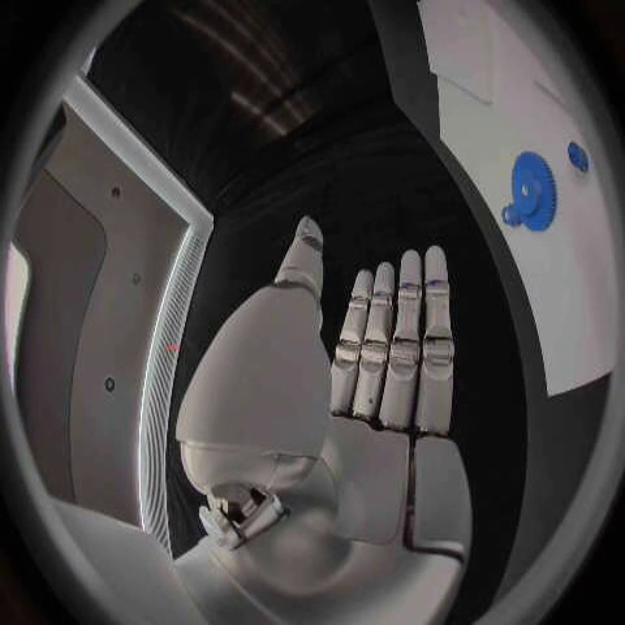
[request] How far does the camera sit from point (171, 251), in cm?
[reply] 126.6 cm
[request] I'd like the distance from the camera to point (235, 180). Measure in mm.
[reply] 1326 mm
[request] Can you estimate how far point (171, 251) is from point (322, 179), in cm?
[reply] 140.6 cm
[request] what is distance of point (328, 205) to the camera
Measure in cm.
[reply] 90.6 cm
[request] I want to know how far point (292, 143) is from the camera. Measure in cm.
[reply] 108.7 cm
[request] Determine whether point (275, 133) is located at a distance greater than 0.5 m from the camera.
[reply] yes
